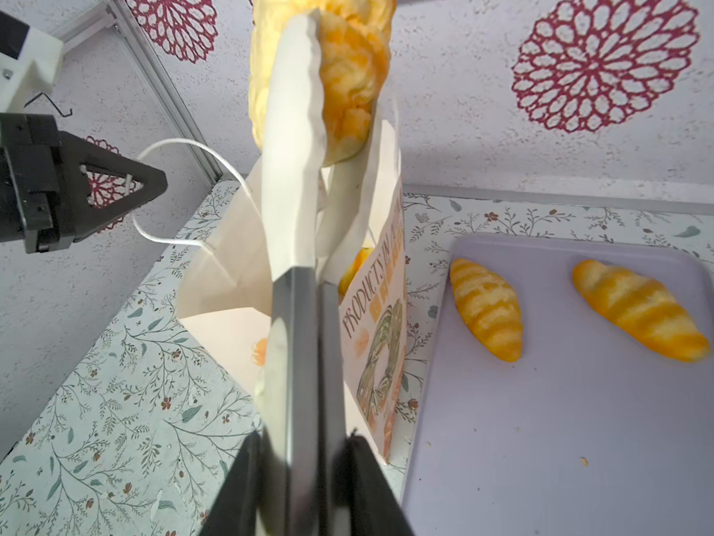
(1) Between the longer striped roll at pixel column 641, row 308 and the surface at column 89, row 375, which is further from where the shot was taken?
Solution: Probably the surface at column 89, row 375.
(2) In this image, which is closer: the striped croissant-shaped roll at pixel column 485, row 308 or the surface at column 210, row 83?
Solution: Pretty sure it's the striped croissant-shaped roll at pixel column 485, row 308.
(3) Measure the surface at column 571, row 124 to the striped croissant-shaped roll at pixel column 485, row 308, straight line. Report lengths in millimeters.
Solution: Roughly 281 mm in a straight line.
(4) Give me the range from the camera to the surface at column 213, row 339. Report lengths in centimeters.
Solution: Around 23.6 cm.
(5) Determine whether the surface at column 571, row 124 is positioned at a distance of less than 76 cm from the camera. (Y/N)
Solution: Y
